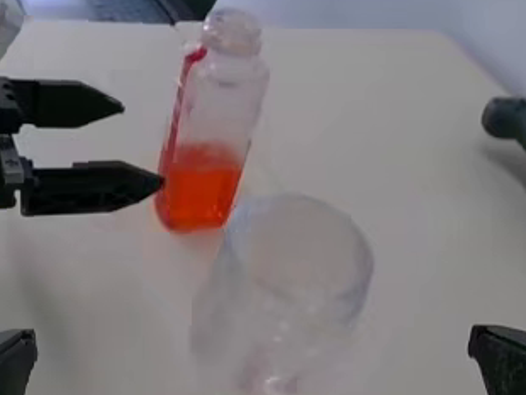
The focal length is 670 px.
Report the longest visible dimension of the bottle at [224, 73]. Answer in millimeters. 161 millimeters
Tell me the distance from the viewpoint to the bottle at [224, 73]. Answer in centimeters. 41.6 centimeters
